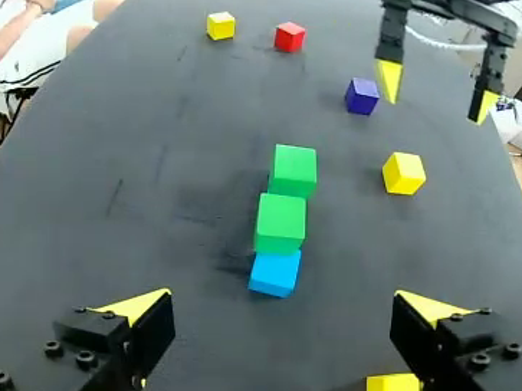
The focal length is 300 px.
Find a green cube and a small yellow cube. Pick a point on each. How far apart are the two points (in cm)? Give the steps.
Green cube: pixel (282, 213), depth ≈ 19.4 cm
Small yellow cube: pixel (220, 23), depth ≈ 37.0 cm
Offset in the image plane ≈ 25.5 cm
Depth offset = 37.0 - 19.4 = 17.6 cm
Straight-line distance = √(offset in the image plane² + depth offset²) = √(25.5² + 17.6²) = 31.0 cm
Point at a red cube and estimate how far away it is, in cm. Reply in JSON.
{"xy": [291, 35], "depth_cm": 37.5}
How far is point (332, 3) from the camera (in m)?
0.538
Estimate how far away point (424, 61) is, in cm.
47.3
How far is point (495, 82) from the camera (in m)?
0.220
